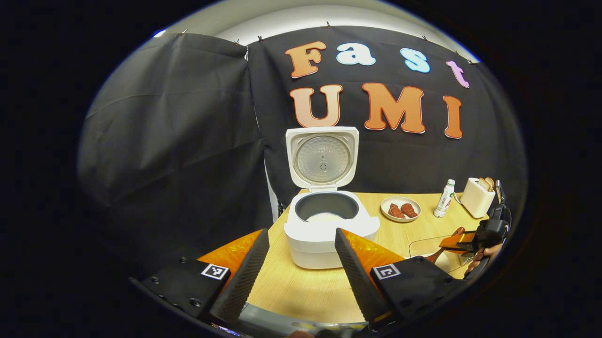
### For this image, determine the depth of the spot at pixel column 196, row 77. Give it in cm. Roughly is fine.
Approximately 47cm.

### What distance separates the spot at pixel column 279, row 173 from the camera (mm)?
Approximately 1130mm.

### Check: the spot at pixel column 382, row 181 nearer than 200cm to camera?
Yes.

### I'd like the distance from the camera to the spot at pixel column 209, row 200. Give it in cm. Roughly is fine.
Approximately 64cm.

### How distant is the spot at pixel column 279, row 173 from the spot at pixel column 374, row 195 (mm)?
Approximately 696mm.

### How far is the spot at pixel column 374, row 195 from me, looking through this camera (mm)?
Approximately 758mm.

